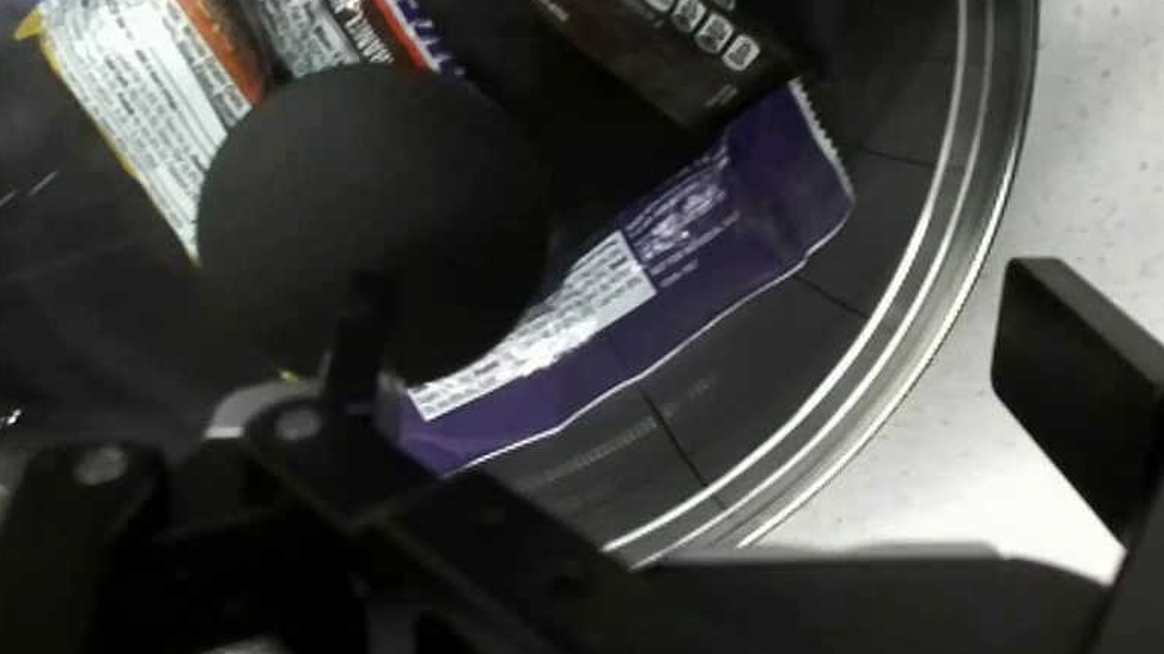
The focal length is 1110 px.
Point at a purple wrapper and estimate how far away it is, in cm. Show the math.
Position in the image: (734, 221)
Edges: (587, 250), (672, 351)
Span in pixels = sqrt((672 - 587)^2 + (351 - 250)^2) = 132 px
Actual span ≈ 3.3 cm
Distance = focal length * actual span / span in pixels = 1110 * 3.3 / 132 = 27.8 cm
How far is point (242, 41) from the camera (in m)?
0.264
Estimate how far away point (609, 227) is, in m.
0.289
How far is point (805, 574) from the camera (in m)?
0.091
